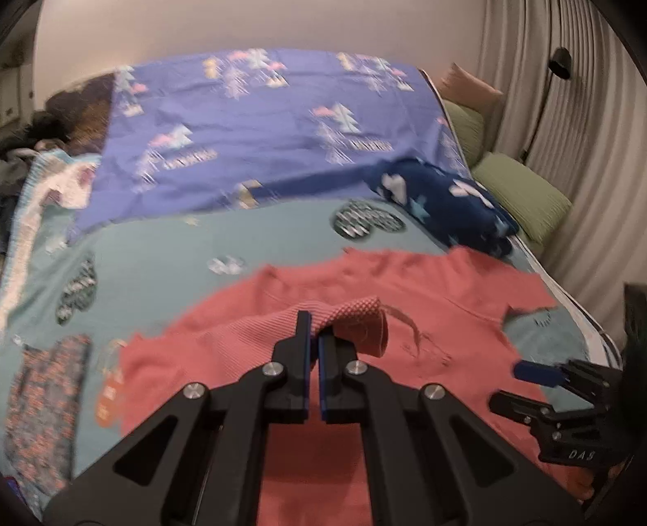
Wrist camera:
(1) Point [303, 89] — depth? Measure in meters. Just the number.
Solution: 0.774
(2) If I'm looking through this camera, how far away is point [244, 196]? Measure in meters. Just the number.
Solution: 0.540
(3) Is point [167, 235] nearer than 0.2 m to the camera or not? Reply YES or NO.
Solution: NO
